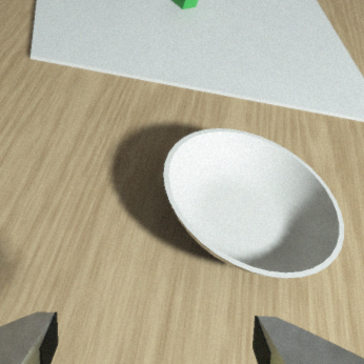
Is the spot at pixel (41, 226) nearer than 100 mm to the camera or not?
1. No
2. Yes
1. No
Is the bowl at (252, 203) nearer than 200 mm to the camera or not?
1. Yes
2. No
2. No
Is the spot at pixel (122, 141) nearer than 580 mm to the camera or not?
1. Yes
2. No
1. Yes
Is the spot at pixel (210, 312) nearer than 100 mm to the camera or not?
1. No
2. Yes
1. No
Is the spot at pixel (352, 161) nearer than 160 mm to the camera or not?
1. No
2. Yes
1. No
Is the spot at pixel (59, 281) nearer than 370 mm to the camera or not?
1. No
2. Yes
2. Yes
